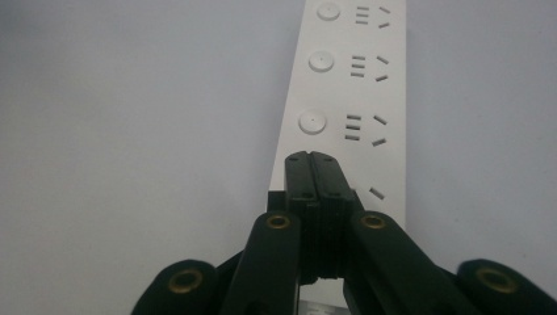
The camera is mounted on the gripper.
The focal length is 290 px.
To grasp the round button seen at (311,121), the gripper must open about 15 mm.
